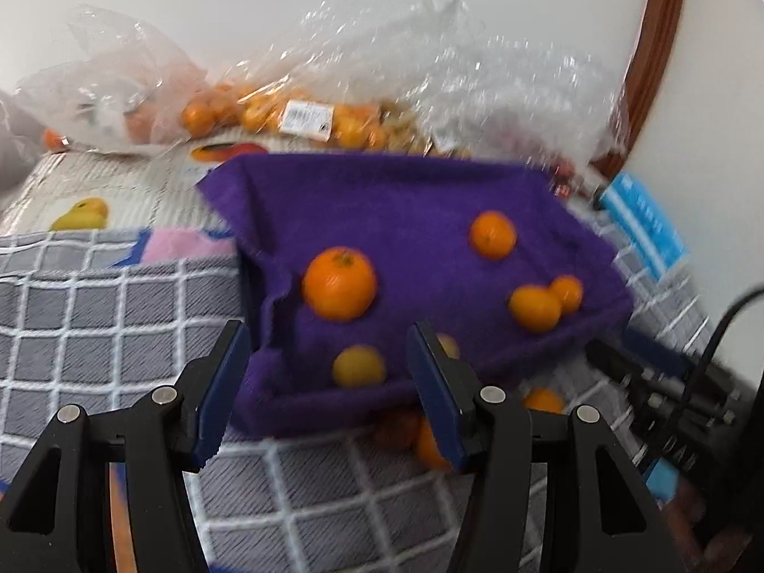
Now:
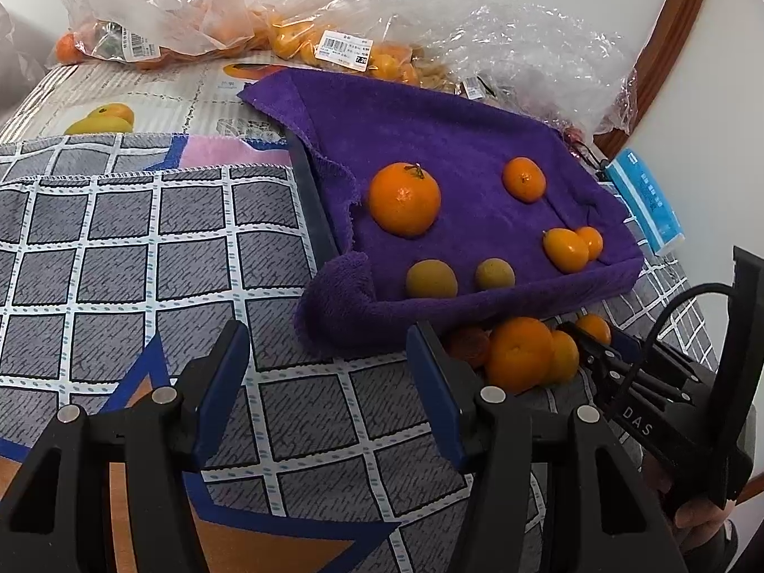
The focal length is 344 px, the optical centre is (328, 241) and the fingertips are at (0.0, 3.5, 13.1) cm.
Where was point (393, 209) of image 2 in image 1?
[323, 298]
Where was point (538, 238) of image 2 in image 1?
[504, 298]
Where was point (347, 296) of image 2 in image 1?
[256, 394]
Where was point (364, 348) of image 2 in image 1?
[285, 433]
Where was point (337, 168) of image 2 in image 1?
[265, 264]
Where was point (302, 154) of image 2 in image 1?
[239, 250]
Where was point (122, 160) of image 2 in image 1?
[97, 255]
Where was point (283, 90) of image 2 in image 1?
[231, 180]
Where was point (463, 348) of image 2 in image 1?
[389, 433]
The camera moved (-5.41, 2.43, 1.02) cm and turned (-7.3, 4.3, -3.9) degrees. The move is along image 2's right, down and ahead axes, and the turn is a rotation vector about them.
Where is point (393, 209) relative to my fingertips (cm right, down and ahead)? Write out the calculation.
In image 1: (323, 298)
Lens distortion: small
With the camera's turn undone = (323, 298) rotated by (7.3, -4.3, 3.9) degrees = (295, 252)
Parallax in x = 295 − 393 = -98 px
Pixels from centre = 295 − 328 = -33 px
Depth = (focal length × move right − pixels from centre × move ahead) ÷ parallax = (344 × (-5.41) − (-33) × 1.02) ÷ (-98) = (-1861.04 − (-33.66)) ÷ (-98) = -1827.38 ÷ (-98) = 18.6 cm
Right of the camera = (x − centre x) × depth ÷ focal length = (393 − 328) × 18.6 ÷ 344 = 3.5 cm
Down from the camera = (y − centre y) × depth ÷ focal length = (209 − 241) × 18.6 ÷ 344 = -1.7 cm
Offset = (right, down, depth) − fingertips = (3.5, -1.7, 18.6) − (0.0, 3.5, 13.1) = (3.5, -5.2, 5.5) cm
Between the fingers? no
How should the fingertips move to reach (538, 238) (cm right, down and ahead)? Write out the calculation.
In image 1: (504, 298)
Lens distortion: too large to triangulate
Depth by eye ≈ 24.4 cm
Right of the camera ≈ 17.1 cm
Down from the camera ≈ -0.2 cm
Offset = (right, down, depth) − fingertips = (17.1, -0.2, 24.4) − (0.0, 3.5, 13.1) = (17.1, -3.7, 11.3) cm
Between the fingers? no
